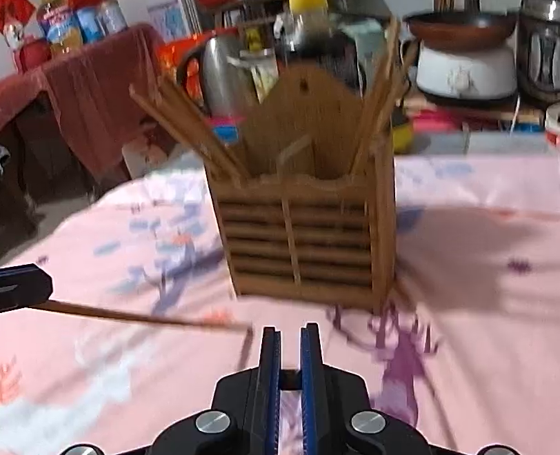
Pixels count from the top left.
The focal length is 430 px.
Input: Less than 50 cm from the camera: is that where point (391, 298) is?
Output: Yes
Input: Compute the depth of point (16, 201) in camera coordinates. Give it in cm. Just the number.
Output: 201.4
Input: Next, the distance between point (18, 342) and point (16, 201). Give it in cm. Just the number.
Output: 203.2
Input: If I'm looking through this camera, how far away is point (177, 23) in cm? Just the number.
Output: 224.4
